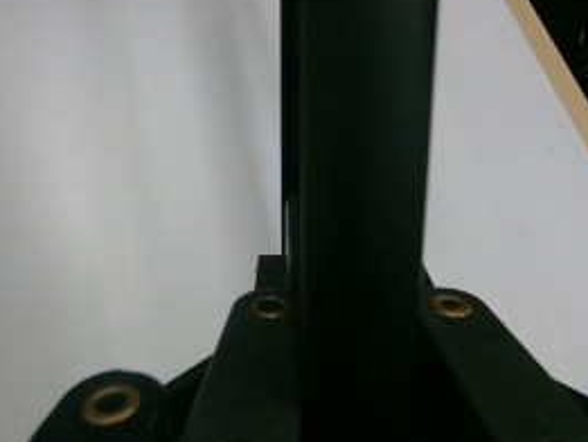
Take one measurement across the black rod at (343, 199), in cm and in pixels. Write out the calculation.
Real size ≈ 1.3 cm
Opposite edges: (299, 198), (423, 201)
Size in pixels = √((423 - 299)² + (201 - 198)²) = 124 px
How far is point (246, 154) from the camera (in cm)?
24.2
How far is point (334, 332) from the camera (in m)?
0.053
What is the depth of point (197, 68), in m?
0.253
